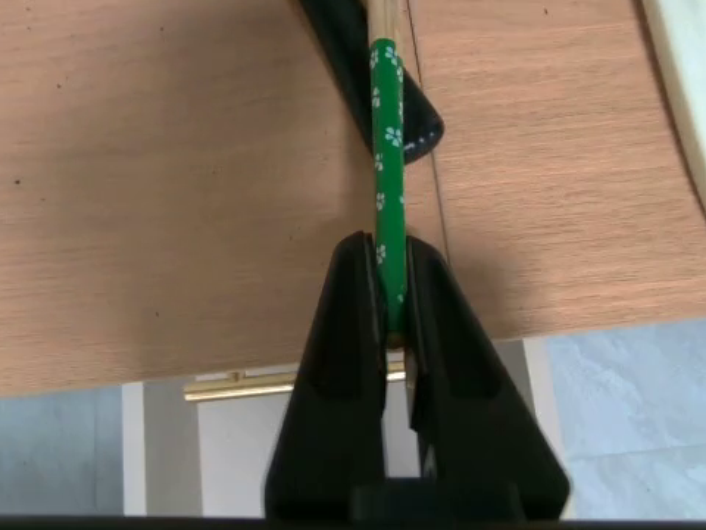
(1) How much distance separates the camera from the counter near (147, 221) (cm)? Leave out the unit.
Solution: 13.1
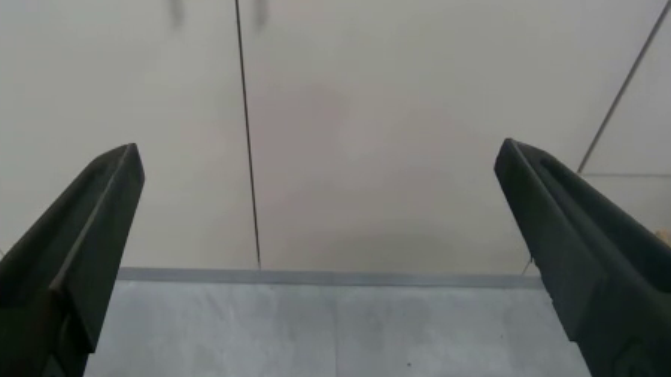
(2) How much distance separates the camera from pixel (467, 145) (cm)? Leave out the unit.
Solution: 57.9
